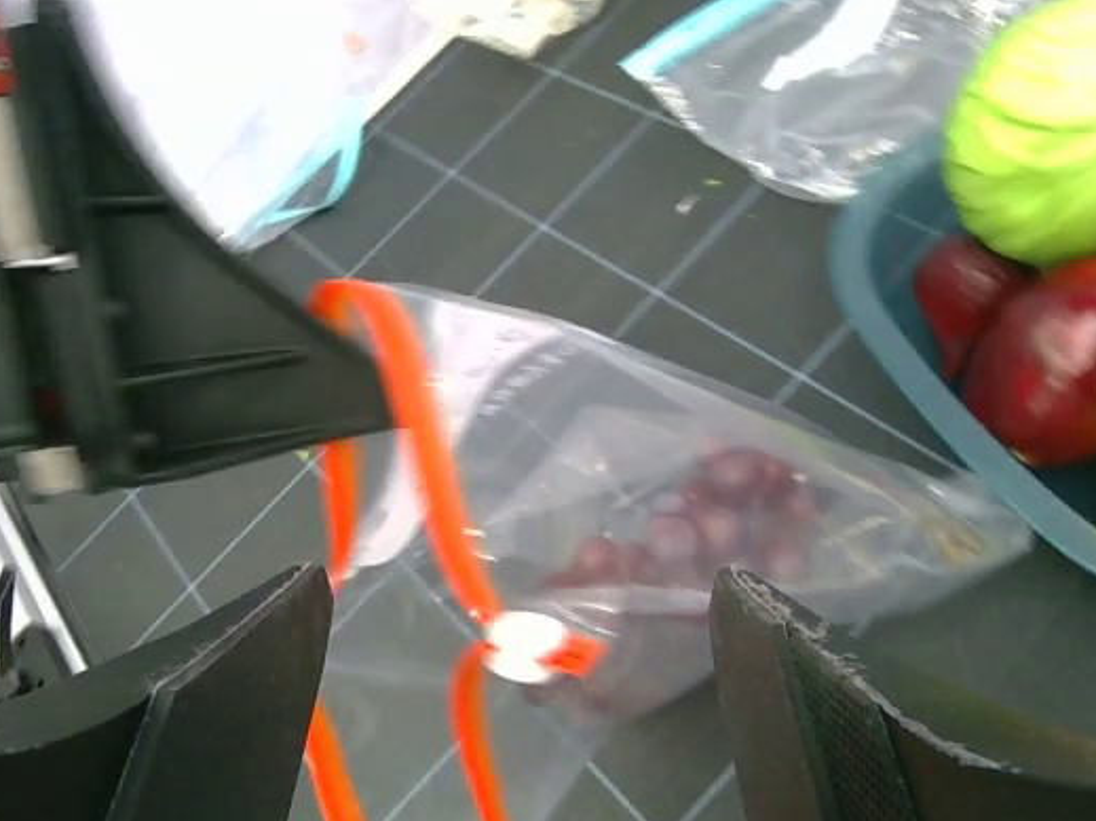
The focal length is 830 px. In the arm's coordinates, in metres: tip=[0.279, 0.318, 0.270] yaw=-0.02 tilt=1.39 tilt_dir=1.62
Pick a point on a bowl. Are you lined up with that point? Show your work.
Bowl: pixel (900, 212)
Where the gripper would land if it went straight down: (732, 795)
Gap right in the image: about 0.113 m
Gap up in the image: about 0.236 m
Image right, in the arm's axes = (cos(yaw), sin(yaw)) = (cos(-0.02), sin(-0.02)) = (1.000, -0.020)
Image up, in the arm's axes = (-sin(yaw), cos(yaw)) = (0.020, 1.000)
Move = gap right * image right + gap up * image up = 0.113 * (1.000, -0.020) + 0.236 * (0.020, 1.000) = (0.118, 0.234) m
Target = tip + move = (0.279, 0.318) + (0.118, 0.234) = (0.397, 0.552) m
Length of the move = sqrt(0.118^2 + 0.234^2) = 0.262 m
Lined up (within 0.02 m)? 0.262 >= 0.02, so no
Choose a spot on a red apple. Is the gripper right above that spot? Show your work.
Red apple: pixel (1031, 387)
Where the gripper would land if it went straight down: (732, 795)
Gap right in the image: about 0.141 m
Gap up in the image: about 0.135 m
Image right, in the arm's axes = (cos(yaw), sin(yaw)) = (cos(-0.02), sin(-0.02)) = (1.000, -0.020)
Image up, in the arm's axes = (-sin(yaw), cos(yaw)) = (0.020, 1.000)
Move = gap right * image right + gap up * image up = 0.141 * (1.000, -0.020) + 0.135 * (0.020, 1.000) = (0.144, 0.132) m
Target = tip + move = (0.279, 0.318) + (0.144, 0.132) = (0.423, 0.450) m
Length of the move = sqrt(0.144^2 + 0.132^2) = 0.195 m
Lined up (within 0.02 m)? 0.195 >= 0.02, so no
